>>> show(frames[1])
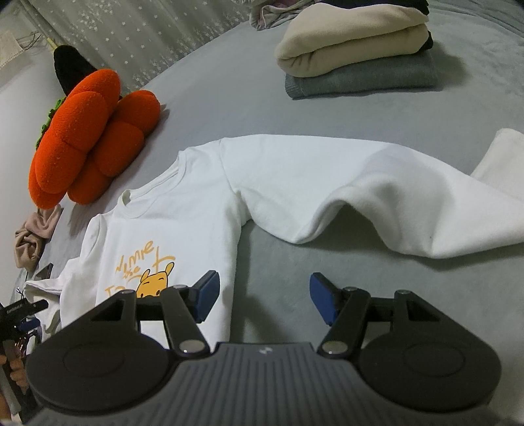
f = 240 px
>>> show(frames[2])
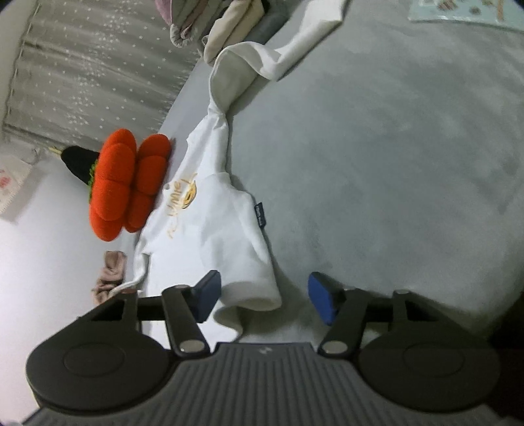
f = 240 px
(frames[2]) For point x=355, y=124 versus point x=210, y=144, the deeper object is point x=210, y=144.
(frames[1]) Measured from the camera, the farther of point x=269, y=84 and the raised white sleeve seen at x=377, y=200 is point x=269, y=84.
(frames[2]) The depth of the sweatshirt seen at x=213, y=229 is 8.6 in.
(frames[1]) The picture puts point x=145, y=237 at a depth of 10.9 in.
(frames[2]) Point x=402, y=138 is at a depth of 4.8 in.
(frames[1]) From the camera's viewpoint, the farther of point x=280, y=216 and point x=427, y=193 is point x=280, y=216.
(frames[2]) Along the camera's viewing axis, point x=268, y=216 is 8.2 in out.
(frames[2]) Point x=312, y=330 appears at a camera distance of 5.3 in.
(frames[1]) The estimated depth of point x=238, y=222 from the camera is 8.2 in.
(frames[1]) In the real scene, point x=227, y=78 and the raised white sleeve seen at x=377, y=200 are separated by 19.3 in, point to point.
